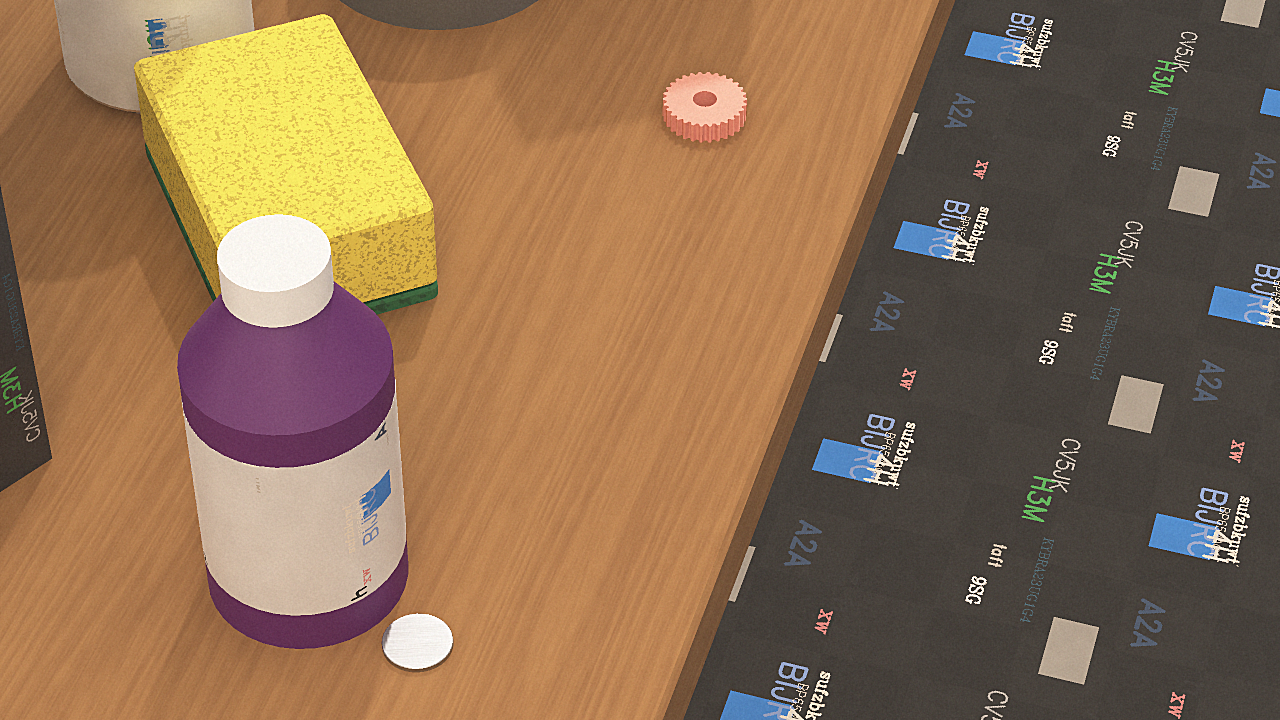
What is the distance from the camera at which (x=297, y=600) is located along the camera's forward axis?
874mm

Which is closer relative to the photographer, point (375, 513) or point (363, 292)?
point (375, 513)

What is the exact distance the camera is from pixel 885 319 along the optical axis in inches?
76.68

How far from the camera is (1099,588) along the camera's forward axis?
5.877 ft

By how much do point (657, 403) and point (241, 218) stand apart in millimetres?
141

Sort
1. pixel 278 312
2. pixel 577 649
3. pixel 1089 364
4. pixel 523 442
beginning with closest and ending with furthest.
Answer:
pixel 278 312 → pixel 577 649 → pixel 523 442 → pixel 1089 364

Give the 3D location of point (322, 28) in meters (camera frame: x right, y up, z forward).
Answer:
(-0.105, 0.110, 1.024)

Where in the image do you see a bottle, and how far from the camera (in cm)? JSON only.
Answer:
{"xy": [294, 443], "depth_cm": 82.9}

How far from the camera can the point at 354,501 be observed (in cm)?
85.4

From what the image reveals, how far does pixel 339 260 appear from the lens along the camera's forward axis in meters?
0.96

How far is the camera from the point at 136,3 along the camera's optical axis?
1016 millimetres

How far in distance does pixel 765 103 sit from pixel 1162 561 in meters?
0.82

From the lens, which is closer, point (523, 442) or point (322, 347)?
point (322, 347)

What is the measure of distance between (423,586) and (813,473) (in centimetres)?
96.2

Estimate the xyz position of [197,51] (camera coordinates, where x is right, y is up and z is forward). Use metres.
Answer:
(-0.145, 0.101, 1.015)

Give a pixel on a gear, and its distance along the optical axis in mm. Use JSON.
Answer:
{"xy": [704, 107], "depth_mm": 1048}

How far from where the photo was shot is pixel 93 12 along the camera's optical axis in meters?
1.02

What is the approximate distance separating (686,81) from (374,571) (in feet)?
0.83

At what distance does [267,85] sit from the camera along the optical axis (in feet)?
3.29
